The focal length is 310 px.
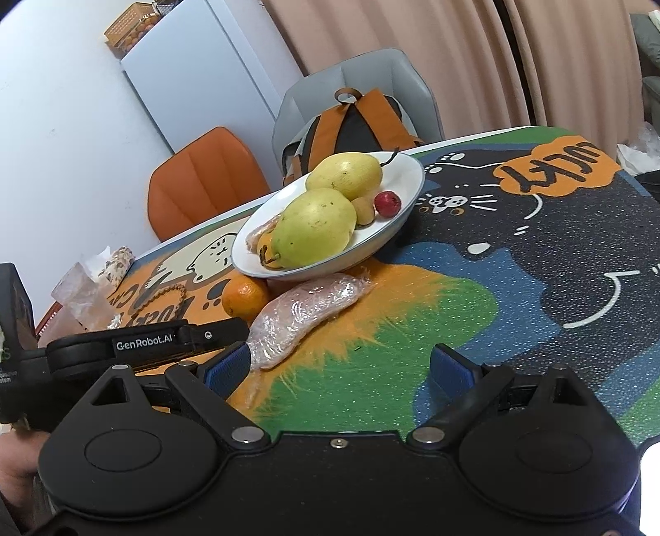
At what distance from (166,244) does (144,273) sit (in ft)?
0.321

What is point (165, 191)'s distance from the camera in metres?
1.010

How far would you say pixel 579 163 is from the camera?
0.232m

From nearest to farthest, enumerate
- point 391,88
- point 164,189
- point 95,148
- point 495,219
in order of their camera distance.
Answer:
point 495,219 < point 391,88 < point 95,148 < point 164,189

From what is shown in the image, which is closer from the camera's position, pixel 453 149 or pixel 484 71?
pixel 453 149

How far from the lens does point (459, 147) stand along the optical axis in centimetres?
35.6

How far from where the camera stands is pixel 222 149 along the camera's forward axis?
978 millimetres

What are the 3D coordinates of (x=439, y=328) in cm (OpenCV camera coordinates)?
(6.2, 3.5, 18.1)

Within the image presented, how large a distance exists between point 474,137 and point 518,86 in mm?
1124

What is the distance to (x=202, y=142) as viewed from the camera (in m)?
1.000

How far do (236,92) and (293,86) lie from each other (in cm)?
28.7

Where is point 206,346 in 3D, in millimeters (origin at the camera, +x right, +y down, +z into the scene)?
(-79, 44, 167)

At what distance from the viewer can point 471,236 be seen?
22.9 cm

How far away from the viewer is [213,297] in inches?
13.06

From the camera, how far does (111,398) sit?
6.8cm

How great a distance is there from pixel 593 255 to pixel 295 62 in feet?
4.833

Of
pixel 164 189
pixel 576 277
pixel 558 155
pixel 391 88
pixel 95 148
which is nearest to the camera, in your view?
pixel 576 277

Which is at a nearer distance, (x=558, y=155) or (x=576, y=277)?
(x=576, y=277)

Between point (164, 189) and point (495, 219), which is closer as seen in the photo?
point (495, 219)

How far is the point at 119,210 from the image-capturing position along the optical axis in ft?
2.878

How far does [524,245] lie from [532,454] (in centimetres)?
18.9

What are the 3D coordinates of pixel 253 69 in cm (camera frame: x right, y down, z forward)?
(-29.3, -69.6, 86.2)

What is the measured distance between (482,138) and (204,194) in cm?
99.6
